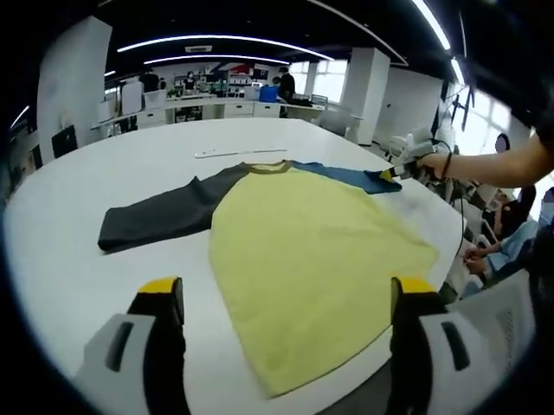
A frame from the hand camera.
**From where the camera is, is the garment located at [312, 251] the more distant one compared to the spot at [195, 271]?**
Yes

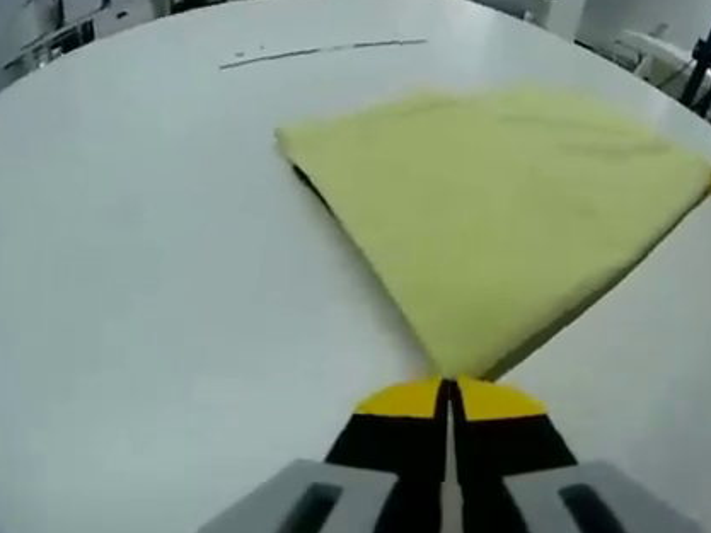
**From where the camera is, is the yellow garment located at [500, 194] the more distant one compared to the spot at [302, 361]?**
Yes

